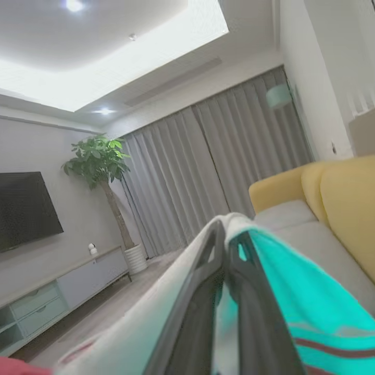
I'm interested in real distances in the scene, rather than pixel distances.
Estimate the distance that separates point 234,132 and point 134,281. No need to be exact.
2.6m.
How far is point 62,245 from where the picture was taken? No need to be exact.
3.1m.
please estimate depth for point 87,233
No need to be exact.
3.5m.
How far is point 87,233 away from point 31,49? No need to be exact.
2.0m.
